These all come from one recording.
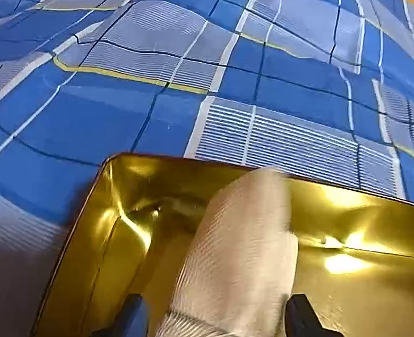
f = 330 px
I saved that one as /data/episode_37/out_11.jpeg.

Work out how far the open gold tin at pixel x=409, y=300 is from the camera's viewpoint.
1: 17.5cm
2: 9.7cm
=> 1: 17.5cm
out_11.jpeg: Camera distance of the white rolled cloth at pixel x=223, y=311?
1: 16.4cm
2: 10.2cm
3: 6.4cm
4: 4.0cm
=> 2: 10.2cm
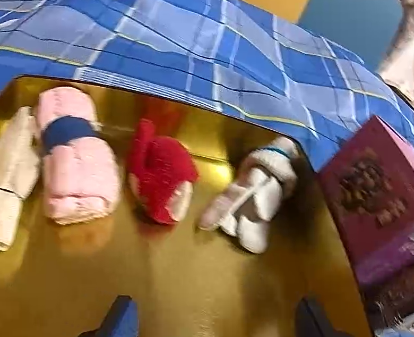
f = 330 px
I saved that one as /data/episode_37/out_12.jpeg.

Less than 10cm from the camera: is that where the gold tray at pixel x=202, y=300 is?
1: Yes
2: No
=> 2: No
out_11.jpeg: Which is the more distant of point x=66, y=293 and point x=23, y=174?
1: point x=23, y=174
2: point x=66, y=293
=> 1: point x=23, y=174
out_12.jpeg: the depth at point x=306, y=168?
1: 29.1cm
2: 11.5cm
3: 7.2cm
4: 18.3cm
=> 1: 29.1cm
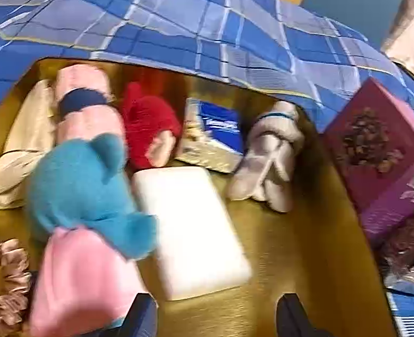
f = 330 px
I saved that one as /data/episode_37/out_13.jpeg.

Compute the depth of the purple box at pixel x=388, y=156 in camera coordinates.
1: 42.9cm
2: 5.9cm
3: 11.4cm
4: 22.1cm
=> 4: 22.1cm
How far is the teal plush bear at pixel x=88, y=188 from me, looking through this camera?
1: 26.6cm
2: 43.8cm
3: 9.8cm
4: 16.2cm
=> 4: 16.2cm
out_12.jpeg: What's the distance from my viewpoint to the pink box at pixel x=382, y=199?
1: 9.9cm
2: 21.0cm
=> 2: 21.0cm
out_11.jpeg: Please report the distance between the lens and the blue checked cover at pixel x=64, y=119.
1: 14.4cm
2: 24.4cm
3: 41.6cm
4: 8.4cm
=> 2: 24.4cm
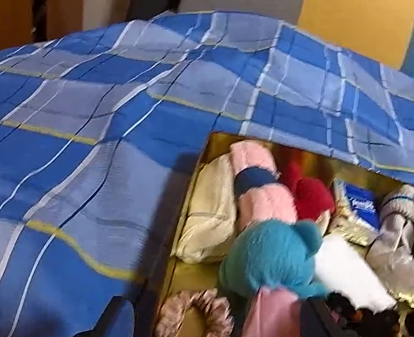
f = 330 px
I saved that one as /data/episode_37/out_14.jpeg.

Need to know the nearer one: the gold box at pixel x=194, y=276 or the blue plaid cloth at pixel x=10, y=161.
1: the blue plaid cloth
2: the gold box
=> 2: the gold box
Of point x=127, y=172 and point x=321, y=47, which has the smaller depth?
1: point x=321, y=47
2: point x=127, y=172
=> 2: point x=127, y=172
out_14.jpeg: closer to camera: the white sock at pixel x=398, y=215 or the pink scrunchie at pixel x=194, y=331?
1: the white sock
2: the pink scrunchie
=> 2: the pink scrunchie
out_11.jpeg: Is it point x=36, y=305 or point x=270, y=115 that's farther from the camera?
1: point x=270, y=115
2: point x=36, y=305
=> 1: point x=270, y=115
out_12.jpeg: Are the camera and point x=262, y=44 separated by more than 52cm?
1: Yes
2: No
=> 1: Yes
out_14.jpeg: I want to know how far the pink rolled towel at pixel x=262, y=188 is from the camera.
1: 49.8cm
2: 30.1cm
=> 2: 30.1cm
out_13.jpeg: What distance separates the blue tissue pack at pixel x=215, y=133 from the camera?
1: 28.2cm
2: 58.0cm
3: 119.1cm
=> 1: 28.2cm
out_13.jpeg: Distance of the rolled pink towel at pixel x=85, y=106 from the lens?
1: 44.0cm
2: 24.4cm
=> 2: 24.4cm
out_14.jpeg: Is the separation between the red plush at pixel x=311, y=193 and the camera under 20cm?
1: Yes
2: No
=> 2: No
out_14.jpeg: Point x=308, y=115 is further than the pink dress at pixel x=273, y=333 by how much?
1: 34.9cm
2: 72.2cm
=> 1: 34.9cm
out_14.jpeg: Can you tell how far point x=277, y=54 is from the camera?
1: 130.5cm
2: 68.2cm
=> 2: 68.2cm
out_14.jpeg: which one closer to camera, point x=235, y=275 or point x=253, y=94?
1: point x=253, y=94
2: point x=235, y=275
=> 2: point x=235, y=275
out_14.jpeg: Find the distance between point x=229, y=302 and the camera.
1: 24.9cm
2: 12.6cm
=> 1: 24.9cm
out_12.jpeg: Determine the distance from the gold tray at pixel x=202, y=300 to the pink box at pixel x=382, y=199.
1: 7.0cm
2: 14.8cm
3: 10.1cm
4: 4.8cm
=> 2: 14.8cm
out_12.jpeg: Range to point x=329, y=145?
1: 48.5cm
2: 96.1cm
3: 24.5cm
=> 1: 48.5cm
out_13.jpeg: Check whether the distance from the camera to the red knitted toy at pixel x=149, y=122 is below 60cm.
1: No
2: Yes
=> 2: Yes
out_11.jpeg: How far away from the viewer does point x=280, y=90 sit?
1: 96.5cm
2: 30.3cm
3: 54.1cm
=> 2: 30.3cm
